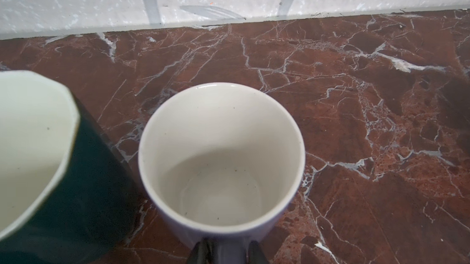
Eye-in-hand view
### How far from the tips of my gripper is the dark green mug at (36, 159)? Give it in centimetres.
12.8

